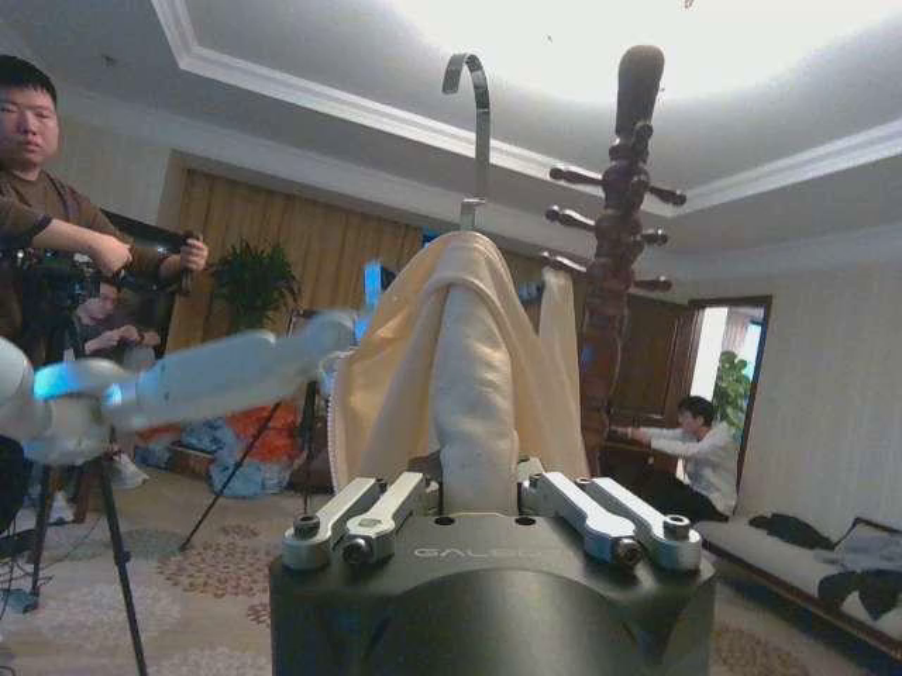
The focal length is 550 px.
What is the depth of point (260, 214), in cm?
465.2
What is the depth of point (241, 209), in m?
4.61
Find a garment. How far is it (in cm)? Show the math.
Location: (709, 458)
Edge pixels: (685, 472), (729, 427)
Size in pixels = √((729 - 685)² + (472 - 427)²) = 63 px
Real size ≈ 42.7 cm
Depth = focal length × real size / size in pixels = 550 × 42.7 / 63 = 372.8 cm
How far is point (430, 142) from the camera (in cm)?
357.4
